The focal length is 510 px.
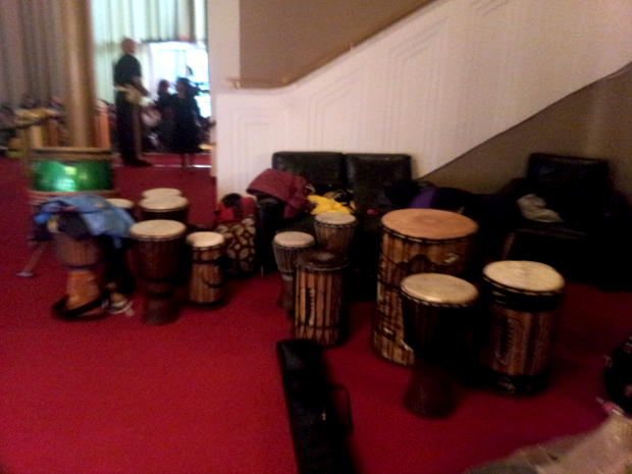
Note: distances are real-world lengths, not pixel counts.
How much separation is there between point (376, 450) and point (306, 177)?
8.35 feet

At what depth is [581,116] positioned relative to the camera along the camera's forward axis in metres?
4.50

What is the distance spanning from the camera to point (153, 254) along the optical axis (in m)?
2.89

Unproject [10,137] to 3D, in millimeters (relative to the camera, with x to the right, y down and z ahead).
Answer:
(-5372, -1758, 8898)

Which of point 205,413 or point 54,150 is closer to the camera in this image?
point 205,413

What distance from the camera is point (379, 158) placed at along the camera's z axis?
433 cm

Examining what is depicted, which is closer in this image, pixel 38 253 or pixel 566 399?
pixel 566 399

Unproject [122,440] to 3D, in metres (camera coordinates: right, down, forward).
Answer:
(-0.78, 0.82, 2.04)

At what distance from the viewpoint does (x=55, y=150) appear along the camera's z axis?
3.58 m

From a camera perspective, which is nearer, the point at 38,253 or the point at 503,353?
the point at 503,353

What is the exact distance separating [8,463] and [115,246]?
4.65 ft

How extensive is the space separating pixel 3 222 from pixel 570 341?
504 cm

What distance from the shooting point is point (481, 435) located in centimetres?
215

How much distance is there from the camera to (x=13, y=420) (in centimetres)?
212

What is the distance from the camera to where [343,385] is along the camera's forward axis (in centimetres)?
236

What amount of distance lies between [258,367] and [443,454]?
39.6 inches

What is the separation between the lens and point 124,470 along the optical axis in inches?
74.2

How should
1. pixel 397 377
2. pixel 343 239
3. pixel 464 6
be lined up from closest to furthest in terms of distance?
pixel 397 377, pixel 343 239, pixel 464 6

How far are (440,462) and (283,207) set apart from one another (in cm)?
220

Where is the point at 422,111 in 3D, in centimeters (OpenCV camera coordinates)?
(94, -111, 448)

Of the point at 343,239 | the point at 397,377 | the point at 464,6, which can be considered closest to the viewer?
the point at 397,377

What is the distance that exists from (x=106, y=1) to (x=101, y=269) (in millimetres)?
8225

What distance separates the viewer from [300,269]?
9.03 ft
